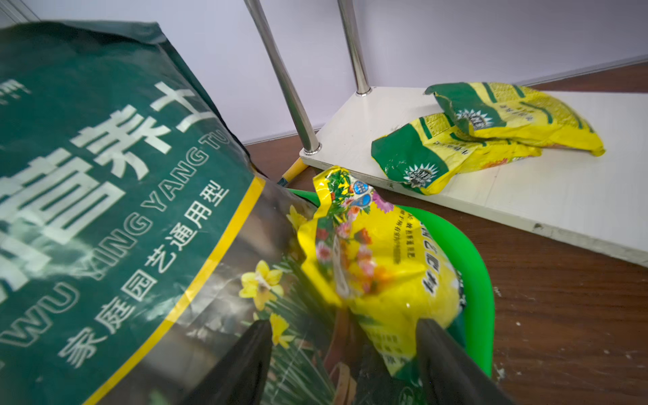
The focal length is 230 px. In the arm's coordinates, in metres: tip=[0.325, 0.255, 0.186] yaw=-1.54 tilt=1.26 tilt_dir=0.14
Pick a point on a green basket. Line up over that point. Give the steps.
Green basket: at (480, 273)
Going straight down, the gripper lands at: (391, 395)
Offset right in the picture: about 0.085 m
Offset up in the picture: about 0.049 m
Picture right, in the arm's axes = (cos(yaw), sin(yaw)) = (cos(-1.54), sin(-1.54)) = (0.031, -1.000)
Picture up, in the arm's axes = (-sin(yaw), cos(yaw)) = (1.000, 0.031)
Move = offset right * picture right + offset up * picture up = 0.085 * (0.031, -1.000) + 0.049 * (1.000, 0.031) = (0.052, -0.083) m
New position = tip + move = (0.325, 0.255) + (0.052, -0.083) = (0.377, 0.172) m
Distance to move = sqrt(0.052^2 + (-0.083)^2) = 0.098 m
Lined up to begin with (within 0.02 m)? 0.098 >= 0.02, so no
